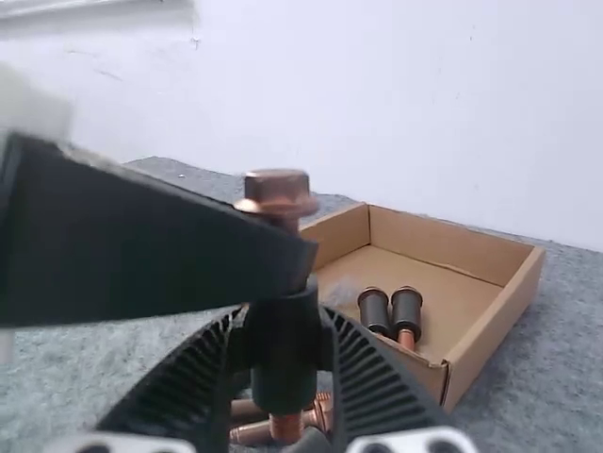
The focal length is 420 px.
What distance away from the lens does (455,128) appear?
408 mm

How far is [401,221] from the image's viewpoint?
34.9cm

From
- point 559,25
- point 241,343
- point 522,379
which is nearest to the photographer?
point 241,343

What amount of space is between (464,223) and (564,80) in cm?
15.2

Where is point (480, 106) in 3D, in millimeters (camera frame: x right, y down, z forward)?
(154, -110, 389)

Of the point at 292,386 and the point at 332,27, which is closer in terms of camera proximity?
the point at 292,386

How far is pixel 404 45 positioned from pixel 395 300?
26.3cm

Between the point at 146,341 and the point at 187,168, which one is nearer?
the point at 146,341

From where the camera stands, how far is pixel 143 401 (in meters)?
0.081

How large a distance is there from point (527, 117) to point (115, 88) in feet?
1.968

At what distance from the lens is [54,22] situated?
0.712 meters

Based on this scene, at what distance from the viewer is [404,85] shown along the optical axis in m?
0.422

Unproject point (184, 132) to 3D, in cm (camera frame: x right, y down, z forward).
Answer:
(-18.6, -13.8, 62.4)

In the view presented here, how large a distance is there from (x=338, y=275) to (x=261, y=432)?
0.493 feet

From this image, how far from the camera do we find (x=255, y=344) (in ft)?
0.379

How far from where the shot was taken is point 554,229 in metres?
0.388

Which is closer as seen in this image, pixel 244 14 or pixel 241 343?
pixel 241 343

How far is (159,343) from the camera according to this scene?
255 millimetres

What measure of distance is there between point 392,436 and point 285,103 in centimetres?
47.1

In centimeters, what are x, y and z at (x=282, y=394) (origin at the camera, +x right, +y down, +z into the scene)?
(-0.8, 4.6, 11.8)

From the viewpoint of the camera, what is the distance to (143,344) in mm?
254

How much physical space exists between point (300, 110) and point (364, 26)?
0.386 feet

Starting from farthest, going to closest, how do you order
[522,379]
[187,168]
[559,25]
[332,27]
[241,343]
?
[187,168] → [332,27] → [559,25] → [522,379] → [241,343]
